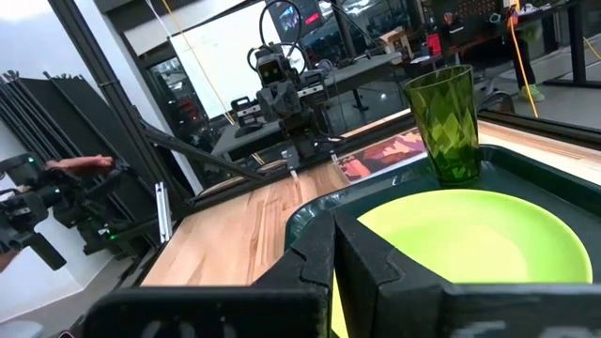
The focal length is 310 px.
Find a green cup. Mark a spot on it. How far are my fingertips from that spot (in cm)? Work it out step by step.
Where the fingertips would meet: pixel (335, 222), depth ≈ 10.9 cm
Green cup: pixel (439, 92), depth ≈ 38.7 cm
Forward = object depth - fingertip depth = 38.7 - 10.9 = 27.8 cm
Right of the fingertips ≈ 15.9 cm
Down from the fingertips ≈ -11.8 cm
Total distance = √(forward² + right² + down²) = √(27.8² + 15.9² + (-11.8)²) = 34.1 cm
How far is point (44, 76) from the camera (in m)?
2.46
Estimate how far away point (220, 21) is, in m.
2.58
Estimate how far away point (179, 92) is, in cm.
321.6
